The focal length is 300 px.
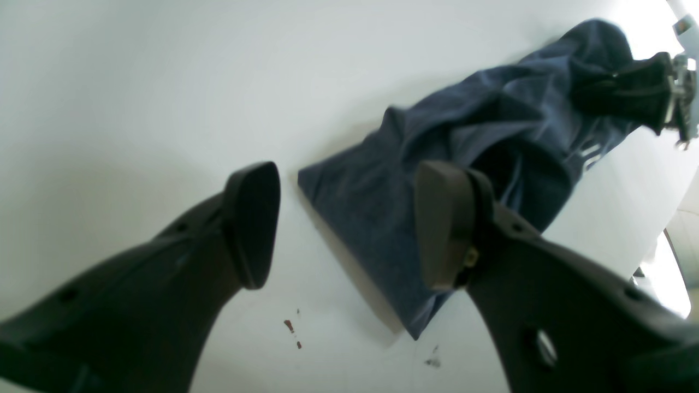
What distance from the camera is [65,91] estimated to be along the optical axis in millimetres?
198

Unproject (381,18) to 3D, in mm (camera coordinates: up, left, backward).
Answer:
(173, -25, -281)

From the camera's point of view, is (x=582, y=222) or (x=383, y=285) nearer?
(x=383, y=285)

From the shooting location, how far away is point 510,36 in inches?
13.01

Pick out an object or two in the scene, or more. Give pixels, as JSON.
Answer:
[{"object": "T-shirt", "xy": [491, 125]}]

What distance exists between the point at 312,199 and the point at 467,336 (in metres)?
0.18

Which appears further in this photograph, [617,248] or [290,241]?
[617,248]

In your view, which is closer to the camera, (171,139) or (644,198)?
(171,139)

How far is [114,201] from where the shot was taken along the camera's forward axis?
0.20 m

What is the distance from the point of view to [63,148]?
192mm

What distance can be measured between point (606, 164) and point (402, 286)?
0.32 m

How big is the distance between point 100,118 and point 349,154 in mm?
175

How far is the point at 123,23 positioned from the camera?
0.713ft

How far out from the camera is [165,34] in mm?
224

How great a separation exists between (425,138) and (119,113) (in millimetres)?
227

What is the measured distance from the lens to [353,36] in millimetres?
270

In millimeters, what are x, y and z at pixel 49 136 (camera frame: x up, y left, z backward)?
(41, 200, -190)

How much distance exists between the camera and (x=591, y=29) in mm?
340
